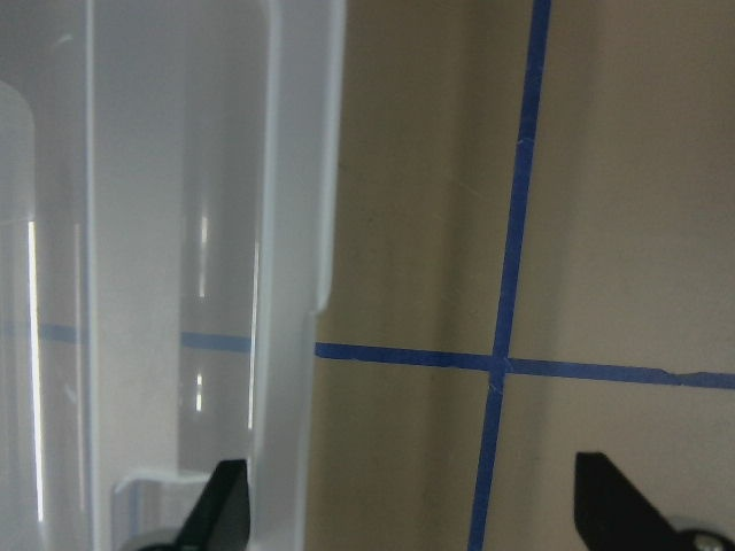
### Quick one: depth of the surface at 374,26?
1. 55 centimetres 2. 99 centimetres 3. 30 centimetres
3

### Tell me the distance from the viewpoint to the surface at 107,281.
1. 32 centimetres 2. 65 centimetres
1

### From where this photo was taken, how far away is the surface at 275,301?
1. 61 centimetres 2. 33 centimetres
2

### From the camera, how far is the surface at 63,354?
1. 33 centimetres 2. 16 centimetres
1

